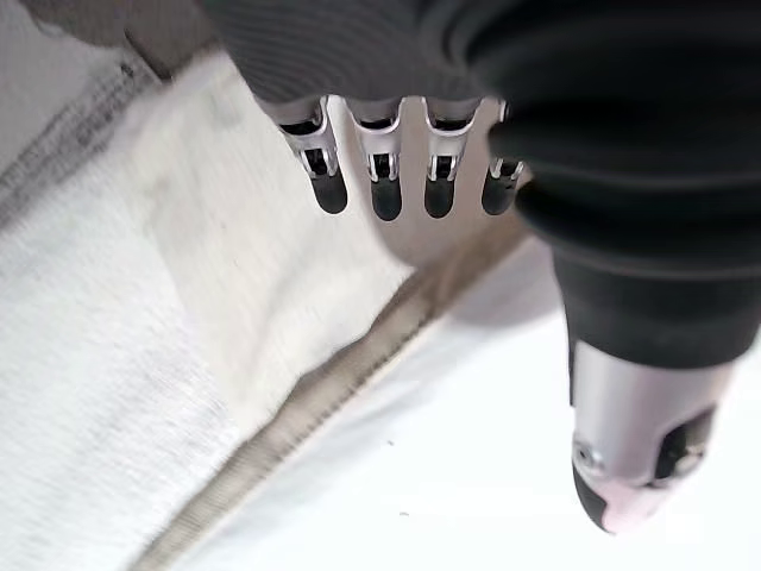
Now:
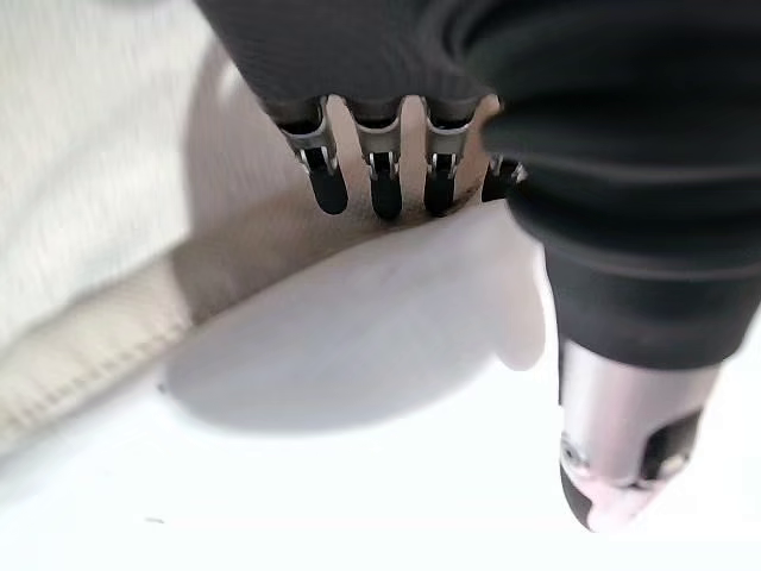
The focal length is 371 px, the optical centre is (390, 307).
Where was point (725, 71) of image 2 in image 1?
on the gripper
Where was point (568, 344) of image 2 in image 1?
on the gripper
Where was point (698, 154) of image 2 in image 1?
on the gripper
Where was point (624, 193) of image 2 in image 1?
on the gripper
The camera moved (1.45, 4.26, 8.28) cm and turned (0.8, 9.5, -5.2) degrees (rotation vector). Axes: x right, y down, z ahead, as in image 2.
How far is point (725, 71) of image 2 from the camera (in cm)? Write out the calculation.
Same point in image 1: it moves with the camera, so can't triangulate
Estimated depth ≈ 4.1 cm
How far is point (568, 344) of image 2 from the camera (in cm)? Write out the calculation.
Same point in image 1: it moves with the camera, so can't triangulate
Estimated depth ≈ 7.2 cm
